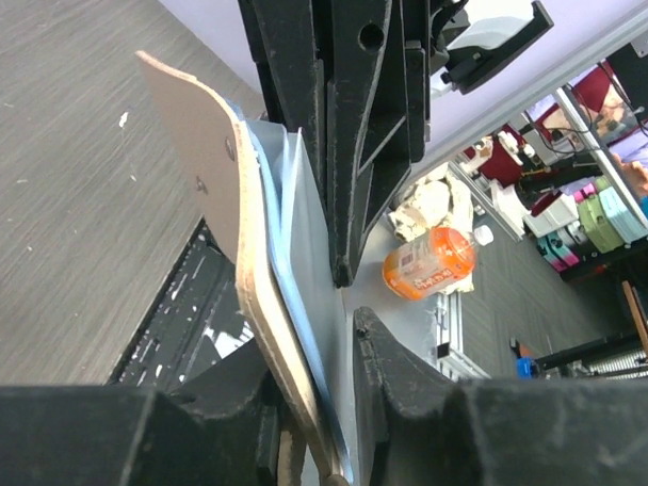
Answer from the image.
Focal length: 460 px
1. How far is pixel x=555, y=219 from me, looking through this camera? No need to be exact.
About 431 cm.
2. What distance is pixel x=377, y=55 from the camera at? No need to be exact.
About 15 cm.
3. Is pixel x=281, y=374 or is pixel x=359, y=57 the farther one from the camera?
Pixel x=359, y=57.
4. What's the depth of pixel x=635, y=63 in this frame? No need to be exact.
About 83 cm.
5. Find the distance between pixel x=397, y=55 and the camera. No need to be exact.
About 17 cm.
